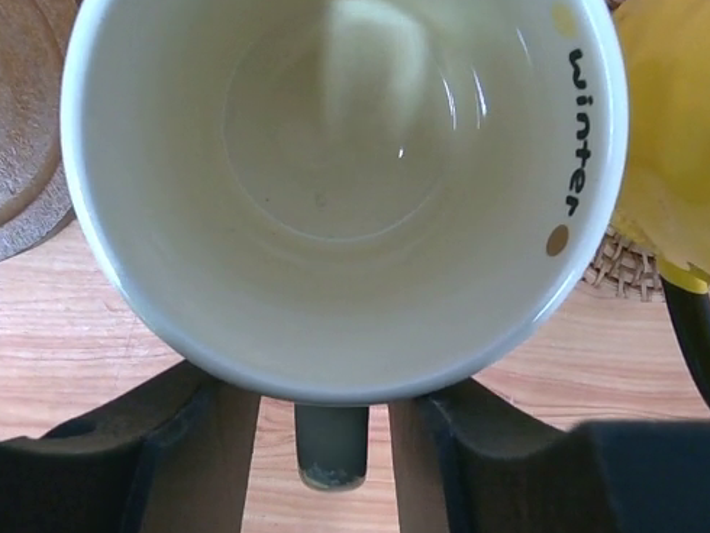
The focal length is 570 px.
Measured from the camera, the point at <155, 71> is 9.6 cm away.
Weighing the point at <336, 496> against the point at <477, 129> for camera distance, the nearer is the point at <477, 129>.
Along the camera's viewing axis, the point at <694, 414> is 21.2 cm out.
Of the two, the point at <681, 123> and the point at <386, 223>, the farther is the point at <386, 223>.
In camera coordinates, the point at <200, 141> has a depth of 12.2 cm.
